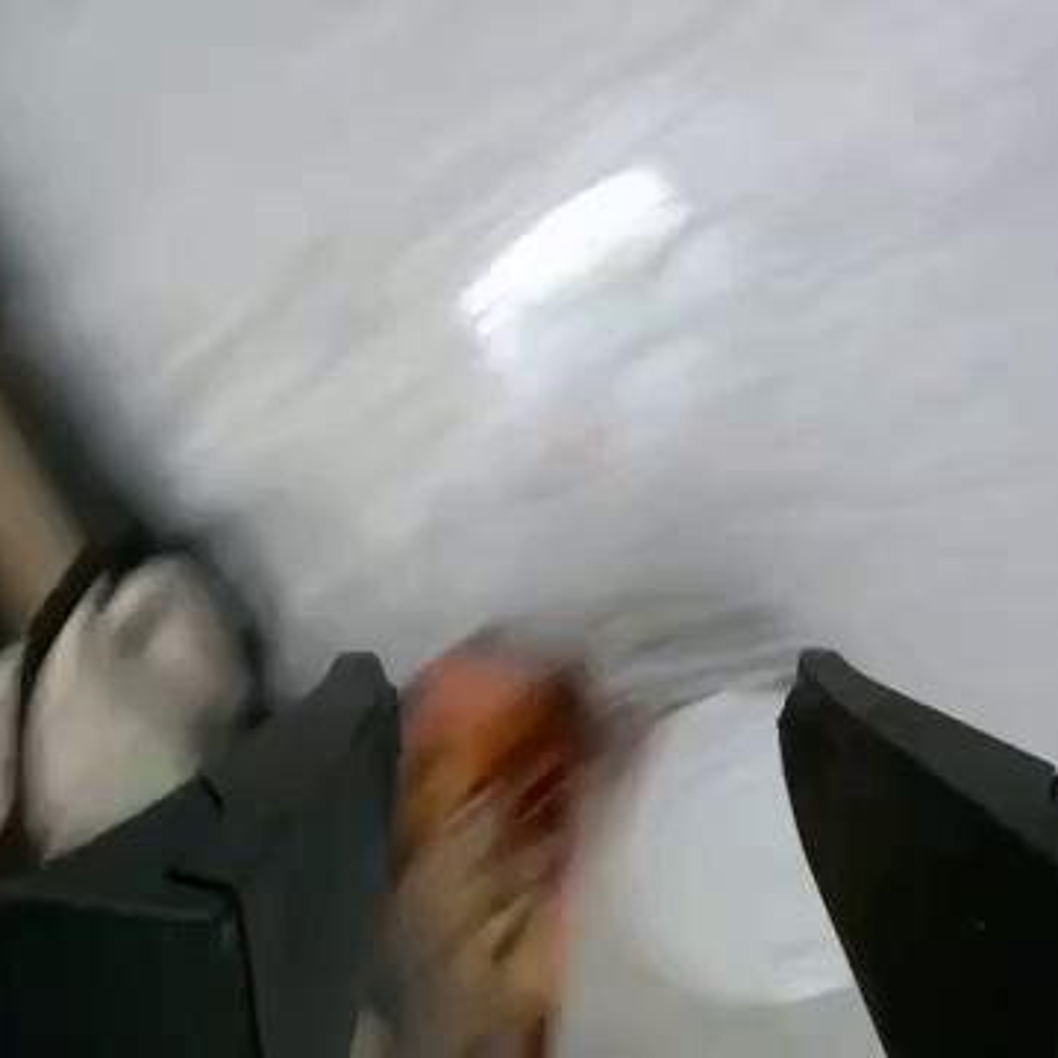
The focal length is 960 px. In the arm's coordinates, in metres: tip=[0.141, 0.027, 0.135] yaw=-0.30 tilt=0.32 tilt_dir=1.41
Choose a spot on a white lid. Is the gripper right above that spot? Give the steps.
White lid: at (709, 865)
Going straight down, the gripper lands at: (565, 596)
Error right in the picture ≈ 0.019 m
Error up in the picture ≈ -0.030 m
Picture right, in the arm's axes = (cos(yaw), sin(yaw)) = (cos(-0.30), sin(-0.30)) = (0.955, -0.296)
Picture up, in the arm's axes = (-sin(yaw), cos(yaw)) = (0.296, 0.955)
Move = error right × picture right + error up × picture up = 0.019 × (0.955, -0.296) + (-0.030) × (0.296, 0.955) = (0.009, -0.034) m
Target = tip + move = (0.141, 0.027) + (0.009, -0.034) = (0.150, -0.007) m
Length of the move = √(0.009² + (-0.034)²) = 0.035 m
Lined up (within 0.02 m)? 0.035 ≥ 0.02, so no
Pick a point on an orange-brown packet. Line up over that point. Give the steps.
Orange-brown packet: at (489, 794)
Going straight down, the gripper lands at: (565, 596)
Error right in the picture ≈ -0.015 m
Error up in the picture ≈ -0.029 m
Picture right, in the arm's axes = (cos(yaw), sin(yaw)) = (cos(-0.30), sin(-0.30)) = (0.955, -0.296)
Picture up, in the arm's axes = (-sin(yaw), cos(yaw)) = (0.296, 0.955)
Move = error right × picture right + error up × picture up = -0.015 × (0.955, -0.296) + (-0.029) × (0.296, 0.955) = (-0.023, -0.023) m
Target = tip + move = (0.141, 0.027) + (-0.023, -0.023) = (0.118, 0.004) m
Length of the move = √((-0.023)² + (-0.023)²) = 0.033 m
Lined up already (within 0.02 m)? 0.033 ≥ 0.02, so no
